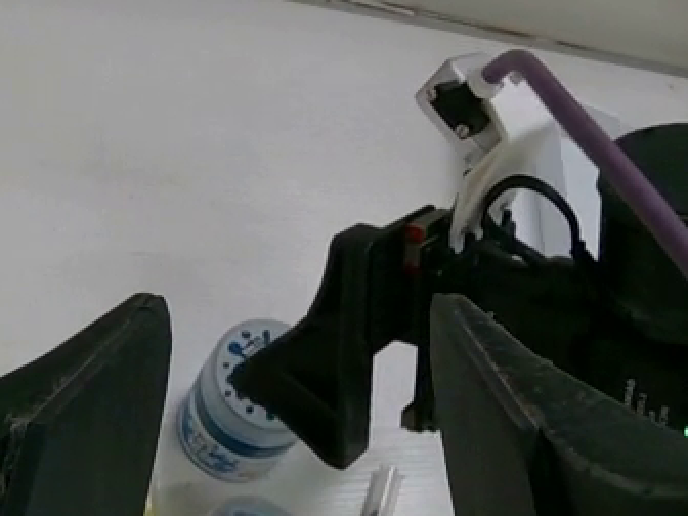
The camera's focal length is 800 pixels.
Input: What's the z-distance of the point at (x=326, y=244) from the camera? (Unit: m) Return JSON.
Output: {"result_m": 0.557}
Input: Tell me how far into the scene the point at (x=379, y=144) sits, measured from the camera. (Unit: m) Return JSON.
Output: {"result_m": 0.635}
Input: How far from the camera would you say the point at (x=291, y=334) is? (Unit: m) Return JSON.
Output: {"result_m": 0.337}
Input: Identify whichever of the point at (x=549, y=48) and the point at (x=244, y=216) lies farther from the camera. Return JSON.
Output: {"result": "point at (x=549, y=48)"}
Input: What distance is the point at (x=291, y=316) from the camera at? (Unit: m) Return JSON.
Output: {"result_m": 0.513}
